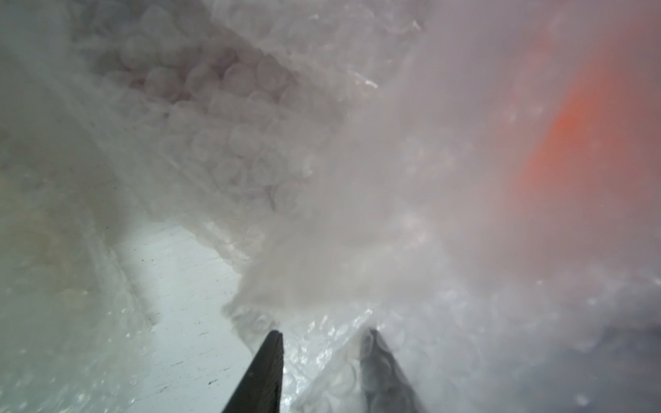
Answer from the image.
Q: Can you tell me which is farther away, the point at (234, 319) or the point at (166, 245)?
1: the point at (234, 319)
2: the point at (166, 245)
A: 1
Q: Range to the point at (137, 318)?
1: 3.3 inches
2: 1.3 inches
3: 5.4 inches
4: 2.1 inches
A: 3
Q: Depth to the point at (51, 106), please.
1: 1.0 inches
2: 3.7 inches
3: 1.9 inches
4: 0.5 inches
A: 2
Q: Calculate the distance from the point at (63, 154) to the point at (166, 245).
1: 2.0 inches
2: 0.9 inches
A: 1
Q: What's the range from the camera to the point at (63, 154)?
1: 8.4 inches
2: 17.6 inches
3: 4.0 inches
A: 3
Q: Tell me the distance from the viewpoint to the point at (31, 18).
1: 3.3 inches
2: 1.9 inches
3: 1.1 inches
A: 1
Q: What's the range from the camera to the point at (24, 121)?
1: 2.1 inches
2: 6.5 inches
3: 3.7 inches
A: 3
